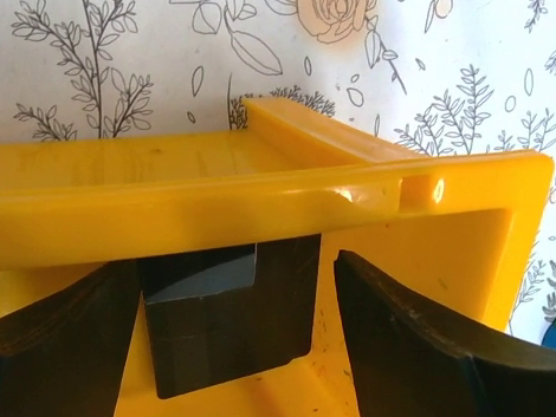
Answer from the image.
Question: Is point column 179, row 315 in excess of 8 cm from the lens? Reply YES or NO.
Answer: YES

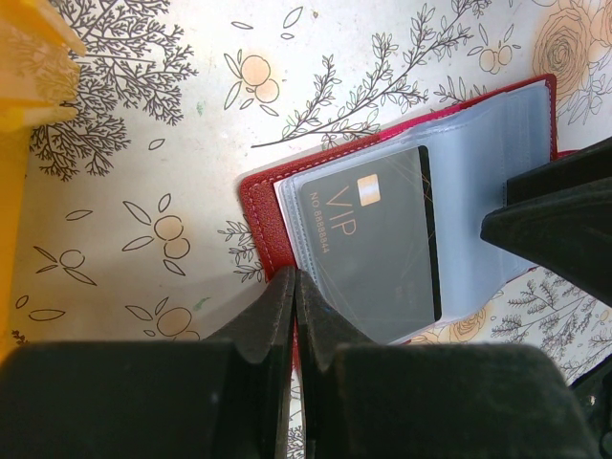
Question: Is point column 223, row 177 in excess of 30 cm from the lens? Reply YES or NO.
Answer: NO

